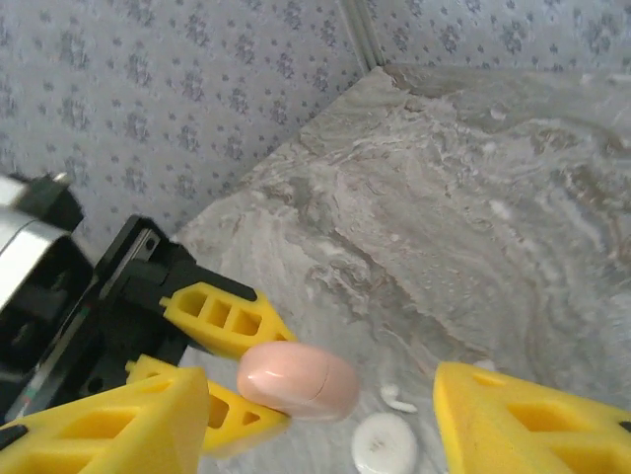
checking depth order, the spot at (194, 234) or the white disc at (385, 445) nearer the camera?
white disc at (385, 445)

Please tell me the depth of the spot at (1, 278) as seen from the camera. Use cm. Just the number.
10.9

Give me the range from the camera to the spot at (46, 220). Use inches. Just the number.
4.7

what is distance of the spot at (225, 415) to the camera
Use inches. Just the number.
5.8

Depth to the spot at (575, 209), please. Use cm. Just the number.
36.8

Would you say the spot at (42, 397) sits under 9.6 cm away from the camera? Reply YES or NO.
NO

